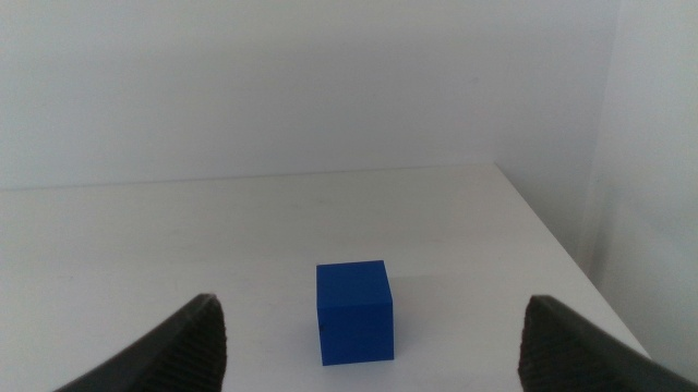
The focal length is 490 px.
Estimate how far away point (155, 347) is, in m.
0.089
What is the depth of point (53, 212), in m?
0.596
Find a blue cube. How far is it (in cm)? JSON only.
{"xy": [354, 298], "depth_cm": 31.9}
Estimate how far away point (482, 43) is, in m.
0.595
